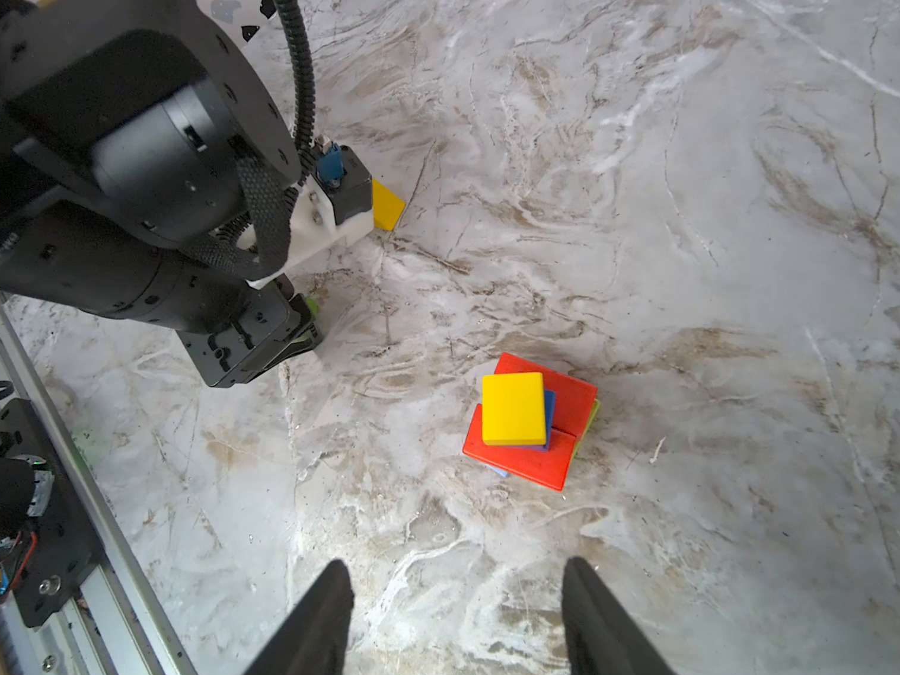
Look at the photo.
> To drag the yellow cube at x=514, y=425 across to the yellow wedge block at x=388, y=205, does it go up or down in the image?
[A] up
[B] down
A
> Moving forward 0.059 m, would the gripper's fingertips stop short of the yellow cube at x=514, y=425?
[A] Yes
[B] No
A
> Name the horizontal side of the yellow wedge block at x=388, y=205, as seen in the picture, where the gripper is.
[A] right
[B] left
A
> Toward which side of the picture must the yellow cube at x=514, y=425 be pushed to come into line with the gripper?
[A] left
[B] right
A
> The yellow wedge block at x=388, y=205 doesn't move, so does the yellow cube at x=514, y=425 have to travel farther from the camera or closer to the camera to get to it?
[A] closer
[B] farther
B
